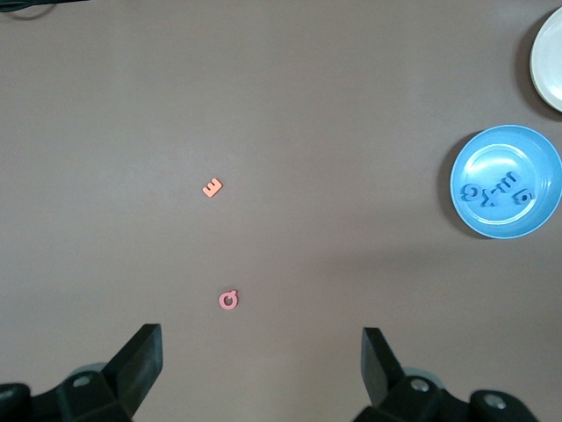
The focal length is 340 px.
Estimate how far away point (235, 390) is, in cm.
64.7
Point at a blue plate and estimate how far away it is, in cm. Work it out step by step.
Position in the image: (506, 175)
Edge pixels: (506, 125), (506, 238)
Span in the image = 238 - 125 = 113 px
Actual span ≈ 19.8 cm
Distance from the camera = focal length * actual span / span in the image = 340 * 19.8 / 113 = 59.6 cm
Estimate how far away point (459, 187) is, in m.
0.608
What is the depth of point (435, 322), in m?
0.633
